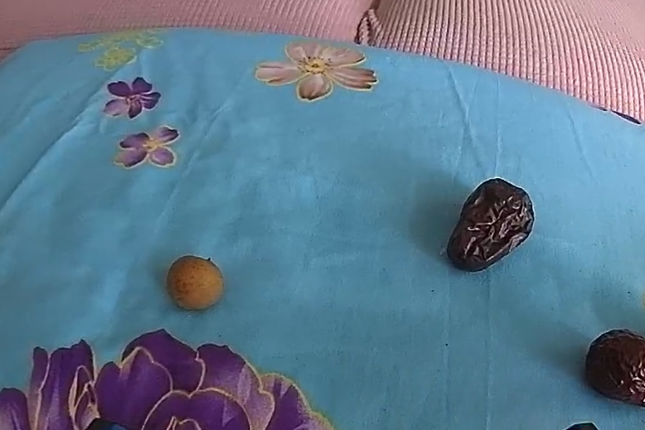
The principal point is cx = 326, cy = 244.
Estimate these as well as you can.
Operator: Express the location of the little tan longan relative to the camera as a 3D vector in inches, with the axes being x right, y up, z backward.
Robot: (-2.5, -0.1, -8.6)
